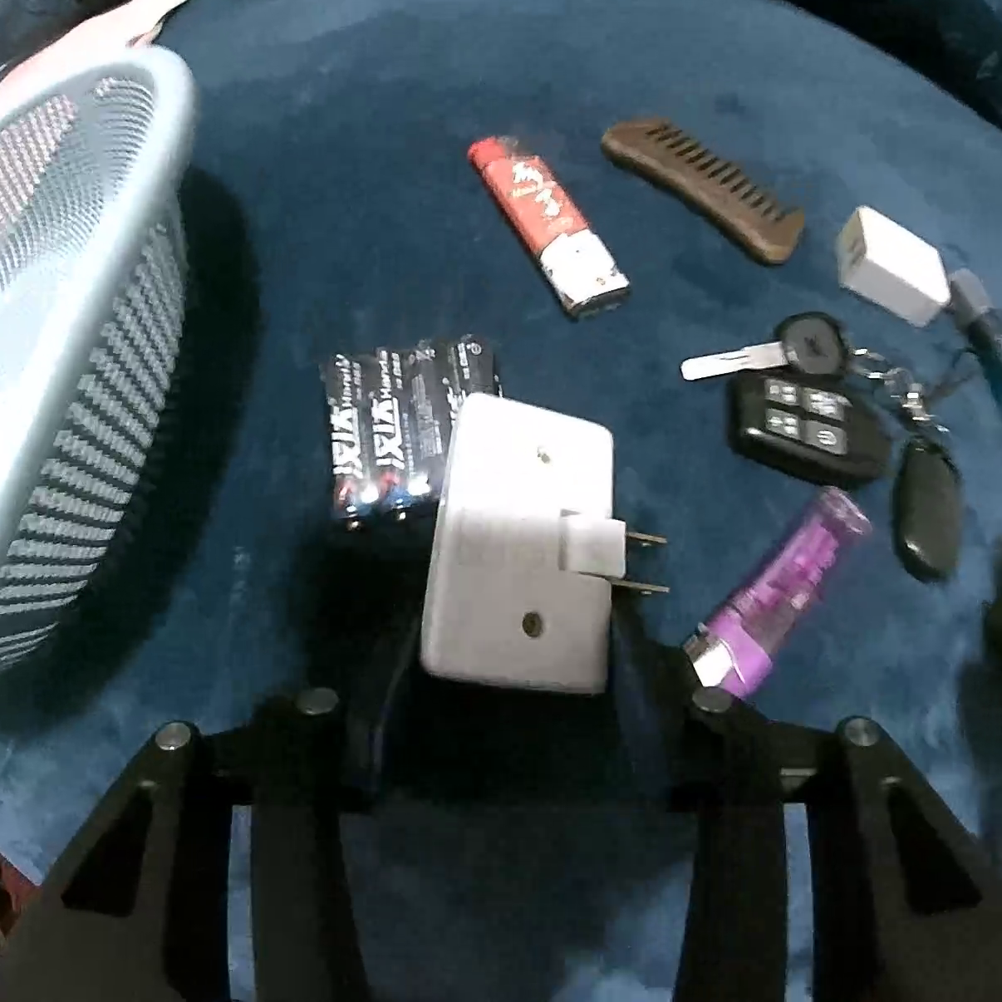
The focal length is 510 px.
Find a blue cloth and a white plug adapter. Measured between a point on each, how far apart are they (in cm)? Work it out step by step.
Blue cloth: at (376, 197), depth ≈ 16.3 cm
White plug adapter: at (522, 554), depth ≈ 10.6 cm
Gap in the image plane ≈ 13.1 cm
Depth gap = 16.3 - 10.6 = 5.7 cm
Straight-line distance = √(gap in the image plane² + depth gap²) = √(13.1² + 5.7²) = 14.3 cm
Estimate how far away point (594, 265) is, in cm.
15.0
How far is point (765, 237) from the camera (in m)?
0.171
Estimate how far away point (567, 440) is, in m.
0.121
